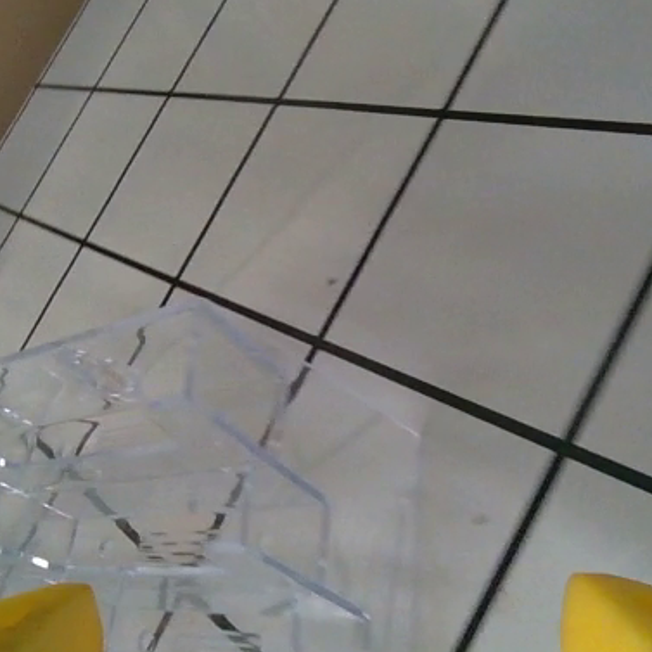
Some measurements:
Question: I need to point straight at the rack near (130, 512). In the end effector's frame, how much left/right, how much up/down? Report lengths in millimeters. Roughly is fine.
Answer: 76mm left, 106mm down.

